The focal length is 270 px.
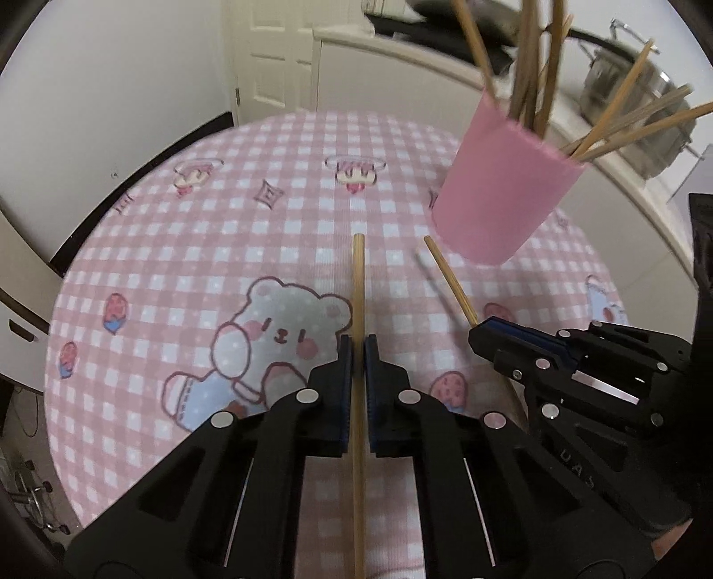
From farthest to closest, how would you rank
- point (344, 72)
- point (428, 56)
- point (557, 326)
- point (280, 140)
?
point (344, 72), point (428, 56), point (280, 140), point (557, 326)

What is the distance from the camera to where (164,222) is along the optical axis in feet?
0.588

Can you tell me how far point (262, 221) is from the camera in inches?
7.48

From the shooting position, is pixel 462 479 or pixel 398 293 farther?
pixel 398 293

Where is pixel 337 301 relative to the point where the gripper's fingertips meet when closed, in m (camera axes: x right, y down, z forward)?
(-0.013, -0.018, 0.036)

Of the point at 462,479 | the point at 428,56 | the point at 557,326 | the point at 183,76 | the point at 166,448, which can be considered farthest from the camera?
the point at 183,76

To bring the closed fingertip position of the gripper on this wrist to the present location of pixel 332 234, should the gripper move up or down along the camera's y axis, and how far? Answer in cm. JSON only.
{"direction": "up", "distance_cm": 6.3}

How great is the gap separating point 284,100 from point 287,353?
1361 mm

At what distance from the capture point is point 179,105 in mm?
1005

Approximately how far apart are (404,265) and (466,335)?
0.062 m

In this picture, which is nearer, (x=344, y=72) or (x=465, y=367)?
(x=465, y=367)

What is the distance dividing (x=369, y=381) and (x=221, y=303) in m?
0.111

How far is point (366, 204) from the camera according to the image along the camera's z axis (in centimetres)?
21.0

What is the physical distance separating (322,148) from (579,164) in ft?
0.708

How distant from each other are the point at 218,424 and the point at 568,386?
120 millimetres

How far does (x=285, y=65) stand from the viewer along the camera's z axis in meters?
0.946

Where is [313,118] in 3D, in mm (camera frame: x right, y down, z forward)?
(-52, -177, 273)

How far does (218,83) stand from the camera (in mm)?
1115

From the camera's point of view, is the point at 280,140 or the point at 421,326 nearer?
the point at 421,326

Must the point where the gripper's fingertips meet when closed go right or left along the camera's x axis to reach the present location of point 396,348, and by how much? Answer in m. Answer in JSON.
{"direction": "right", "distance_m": 0.022}

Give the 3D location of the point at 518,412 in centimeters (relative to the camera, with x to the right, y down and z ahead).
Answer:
(10.3, 8.9, 14.0)

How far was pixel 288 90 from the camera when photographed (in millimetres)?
1061

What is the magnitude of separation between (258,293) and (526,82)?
0.607 feet

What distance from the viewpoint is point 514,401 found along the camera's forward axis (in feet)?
0.473

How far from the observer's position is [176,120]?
105.4 centimetres

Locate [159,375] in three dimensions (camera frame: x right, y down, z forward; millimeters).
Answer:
(-119, 60, 124)

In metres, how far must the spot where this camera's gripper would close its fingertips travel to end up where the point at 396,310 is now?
0.046
